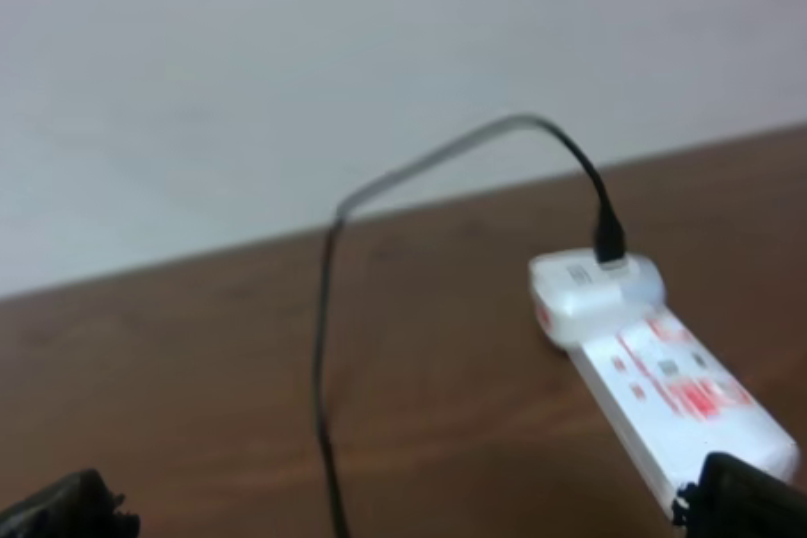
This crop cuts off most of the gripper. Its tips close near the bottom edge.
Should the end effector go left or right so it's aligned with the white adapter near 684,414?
Right, judging by the image.

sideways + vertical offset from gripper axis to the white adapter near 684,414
Shift 14.1 centimeters right and 9.1 centimeters down.

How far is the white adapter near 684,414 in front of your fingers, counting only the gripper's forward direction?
Around 15.9 centimeters forward.

